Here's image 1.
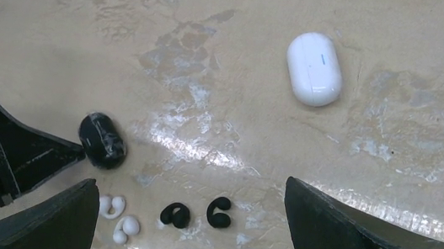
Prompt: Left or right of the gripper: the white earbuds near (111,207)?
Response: left

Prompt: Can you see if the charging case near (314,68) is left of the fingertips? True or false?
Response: False.

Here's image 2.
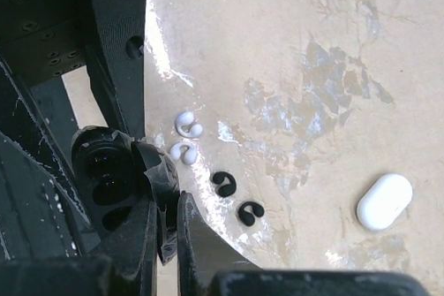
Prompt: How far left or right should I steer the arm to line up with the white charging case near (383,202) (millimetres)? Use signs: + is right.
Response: 222

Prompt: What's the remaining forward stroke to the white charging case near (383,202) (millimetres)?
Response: 111

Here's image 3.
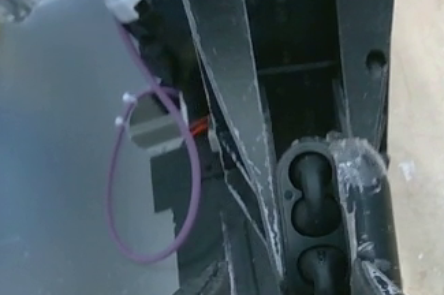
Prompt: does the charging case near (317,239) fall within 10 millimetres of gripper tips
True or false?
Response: False.

